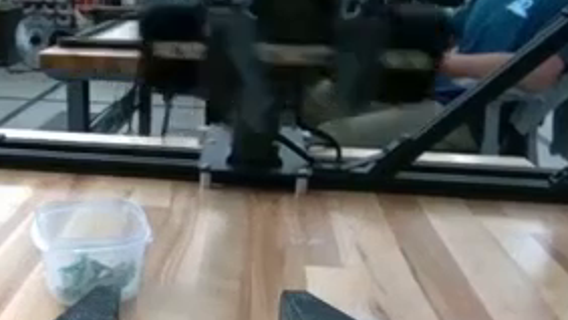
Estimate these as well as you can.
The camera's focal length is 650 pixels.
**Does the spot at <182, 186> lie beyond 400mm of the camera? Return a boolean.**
True

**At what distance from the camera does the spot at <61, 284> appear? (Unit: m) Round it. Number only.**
0.46

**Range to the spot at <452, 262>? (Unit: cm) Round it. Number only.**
61

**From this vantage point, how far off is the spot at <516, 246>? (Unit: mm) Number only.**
665

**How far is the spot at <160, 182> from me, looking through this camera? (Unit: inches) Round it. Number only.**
30

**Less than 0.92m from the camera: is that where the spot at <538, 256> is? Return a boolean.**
True

